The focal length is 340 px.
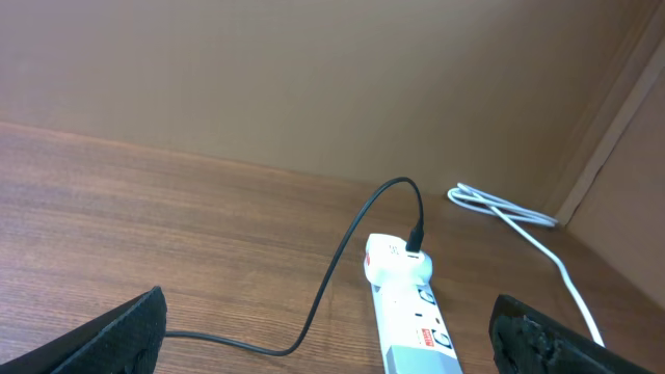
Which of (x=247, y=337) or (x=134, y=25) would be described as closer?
(x=247, y=337)

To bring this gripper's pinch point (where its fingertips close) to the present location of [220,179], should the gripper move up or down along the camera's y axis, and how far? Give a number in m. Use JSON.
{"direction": "up", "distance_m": 0.046}

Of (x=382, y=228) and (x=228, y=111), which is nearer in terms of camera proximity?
(x=382, y=228)

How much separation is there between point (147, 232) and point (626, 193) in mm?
701

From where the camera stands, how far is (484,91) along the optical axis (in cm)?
56.9

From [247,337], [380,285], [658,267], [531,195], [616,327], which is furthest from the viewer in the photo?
[531,195]

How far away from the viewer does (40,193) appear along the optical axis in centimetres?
40.9

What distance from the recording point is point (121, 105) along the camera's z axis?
0.562 meters

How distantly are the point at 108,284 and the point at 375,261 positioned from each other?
0.257 metres

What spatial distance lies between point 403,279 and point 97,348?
307mm

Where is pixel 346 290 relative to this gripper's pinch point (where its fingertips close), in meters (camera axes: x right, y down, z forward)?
(0.019, 0.079, 0.274)

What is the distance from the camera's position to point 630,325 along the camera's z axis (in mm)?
411

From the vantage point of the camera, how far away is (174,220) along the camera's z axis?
1.366ft

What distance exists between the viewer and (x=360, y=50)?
0.535 m

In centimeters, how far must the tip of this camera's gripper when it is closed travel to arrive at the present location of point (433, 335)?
24.8

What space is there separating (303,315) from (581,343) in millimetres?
286

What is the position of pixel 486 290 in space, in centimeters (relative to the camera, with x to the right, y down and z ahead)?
(19.7, 13.0, 41.9)

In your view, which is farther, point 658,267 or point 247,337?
point 658,267

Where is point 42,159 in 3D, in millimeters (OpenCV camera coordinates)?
(-413, -38, 479)

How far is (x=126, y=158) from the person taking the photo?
0.533 meters

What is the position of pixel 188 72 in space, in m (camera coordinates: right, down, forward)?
(-0.228, -0.184, 0.543)

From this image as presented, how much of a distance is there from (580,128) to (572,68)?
0.373 ft

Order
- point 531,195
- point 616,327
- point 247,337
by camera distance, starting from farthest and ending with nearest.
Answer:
point 531,195 → point 616,327 → point 247,337

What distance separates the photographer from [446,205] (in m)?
0.620

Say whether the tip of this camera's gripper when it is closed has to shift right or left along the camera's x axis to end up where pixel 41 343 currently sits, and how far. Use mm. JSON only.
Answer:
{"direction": "left", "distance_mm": 217}

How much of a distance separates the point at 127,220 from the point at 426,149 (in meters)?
0.481

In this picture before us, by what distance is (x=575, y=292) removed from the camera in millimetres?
409
